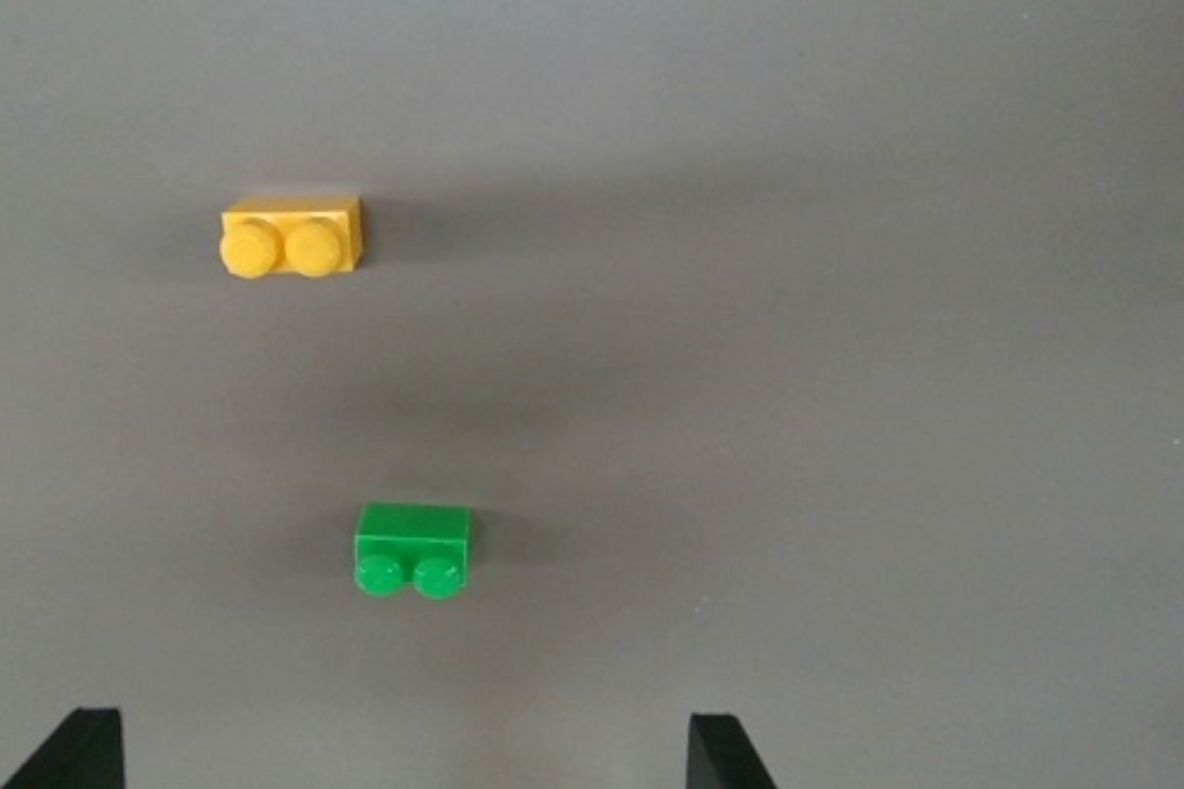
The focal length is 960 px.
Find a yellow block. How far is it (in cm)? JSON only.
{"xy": [279, 235], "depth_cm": 46.9}
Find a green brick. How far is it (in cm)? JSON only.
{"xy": [405, 543], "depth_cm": 52.9}
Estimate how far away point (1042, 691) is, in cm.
60.0
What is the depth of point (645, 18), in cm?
46.1
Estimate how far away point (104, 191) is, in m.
0.499
